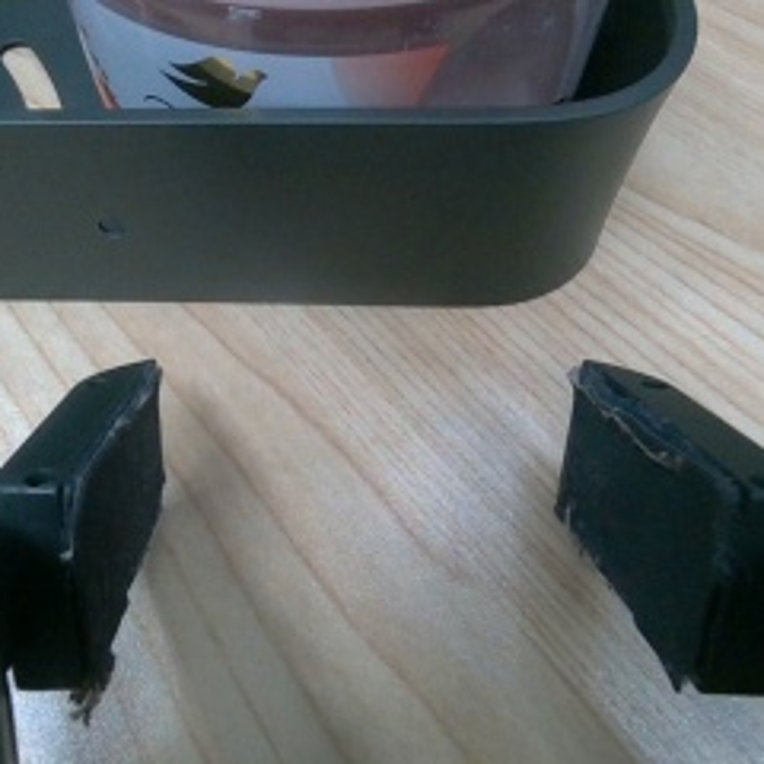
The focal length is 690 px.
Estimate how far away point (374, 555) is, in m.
0.103
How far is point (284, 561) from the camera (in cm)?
10.3
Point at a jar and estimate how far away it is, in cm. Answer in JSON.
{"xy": [186, 55], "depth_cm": 9.3}
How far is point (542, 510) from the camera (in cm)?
10.6
